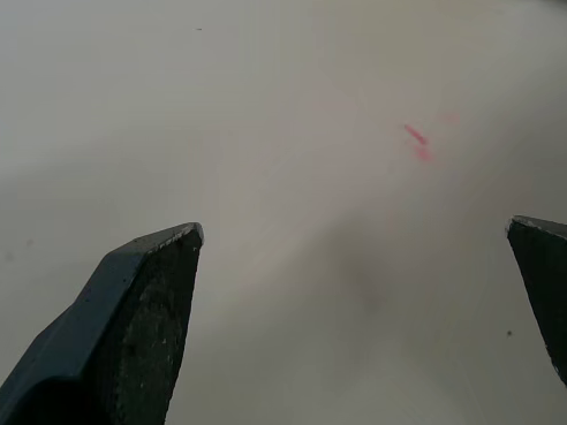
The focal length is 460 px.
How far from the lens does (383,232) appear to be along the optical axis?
157mm

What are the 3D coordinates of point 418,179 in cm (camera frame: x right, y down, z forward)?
(5.2, -1.3, 17.3)

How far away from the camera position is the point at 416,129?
189 mm

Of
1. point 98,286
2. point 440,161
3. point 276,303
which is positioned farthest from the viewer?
point 440,161

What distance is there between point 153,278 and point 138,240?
0.014m

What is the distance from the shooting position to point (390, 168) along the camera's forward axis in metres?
0.175

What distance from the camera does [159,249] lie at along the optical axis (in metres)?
0.080

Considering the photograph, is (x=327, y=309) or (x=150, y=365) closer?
(x=150, y=365)

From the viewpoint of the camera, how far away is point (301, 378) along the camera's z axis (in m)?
0.123

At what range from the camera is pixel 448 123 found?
194 mm

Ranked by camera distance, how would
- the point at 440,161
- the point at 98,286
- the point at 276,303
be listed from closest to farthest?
the point at 98,286 → the point at 276,303 → the point at 440,161

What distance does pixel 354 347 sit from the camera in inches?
5.22

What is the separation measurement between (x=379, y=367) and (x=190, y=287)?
0.209ft

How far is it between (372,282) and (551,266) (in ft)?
0.222

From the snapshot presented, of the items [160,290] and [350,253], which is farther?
[350,253]

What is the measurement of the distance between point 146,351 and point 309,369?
2.52 inches

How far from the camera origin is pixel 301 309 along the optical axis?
0.452 ft

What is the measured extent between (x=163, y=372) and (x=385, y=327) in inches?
3.07

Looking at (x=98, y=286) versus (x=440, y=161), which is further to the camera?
(x=440, y=161)

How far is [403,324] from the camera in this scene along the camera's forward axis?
13.7cm

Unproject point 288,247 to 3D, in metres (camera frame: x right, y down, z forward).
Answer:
(0.002, 0.011, 0.150)

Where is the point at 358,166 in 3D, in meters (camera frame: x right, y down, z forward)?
(0.029, -0.018, 0.174)

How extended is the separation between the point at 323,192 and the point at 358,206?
0.045 ft
